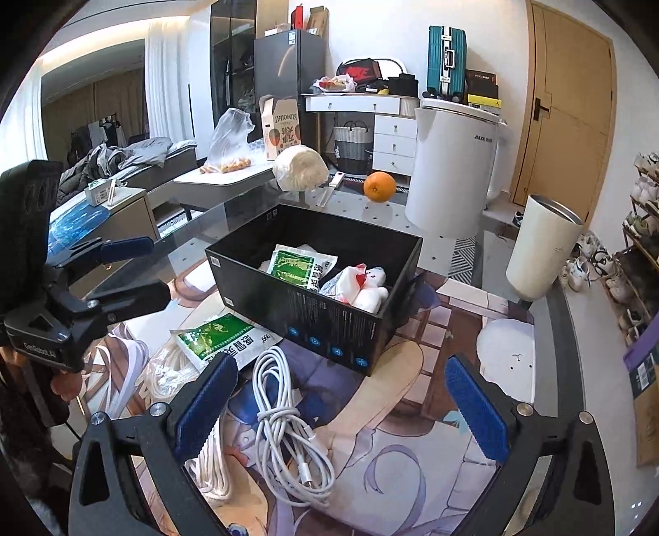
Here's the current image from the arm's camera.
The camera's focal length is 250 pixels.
Input: Which object lies further away from the lens, the spot located at (371, 289) or the spot at pixel (286, 425)?
Output: Looks like the spot located at (371, 289).
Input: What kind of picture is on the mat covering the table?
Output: A cartoon or anime-style illustration
Input: I'm trying to figure out if the white cabbage-like ball located at (301, 167) or the white bin located at (451, 169) is closer to the camera. Which?
Output: The white bin sits closer.
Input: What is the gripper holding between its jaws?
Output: Nothing, its jaws are open
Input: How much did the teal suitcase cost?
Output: Can't tell from the photo
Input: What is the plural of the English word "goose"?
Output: The plural of "goose" is "geese".
Input: What's the camera depth reading for the green packet located at (299, 266), in metres?
Output: Depth: 0.262 metres.
Input: What is the Euclidean distance between the spot located at (371, 289) and the green packet located at (299, 266), in metres?
Output: The distance is about 0.082 metres.
